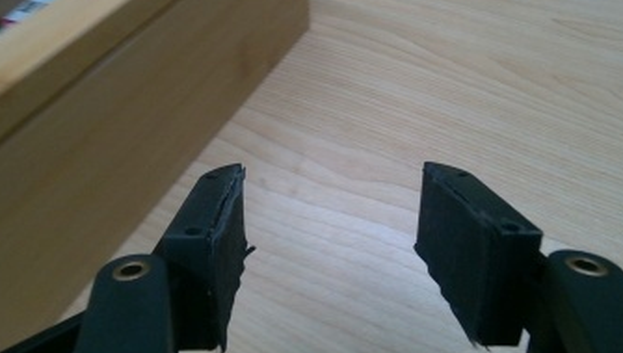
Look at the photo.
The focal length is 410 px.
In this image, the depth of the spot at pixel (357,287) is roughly 16.0 centimetres.
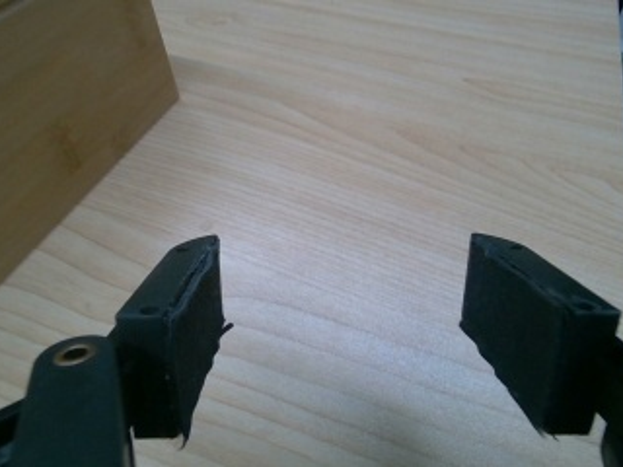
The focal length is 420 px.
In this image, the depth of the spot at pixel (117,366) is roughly 6.1 centimetres.
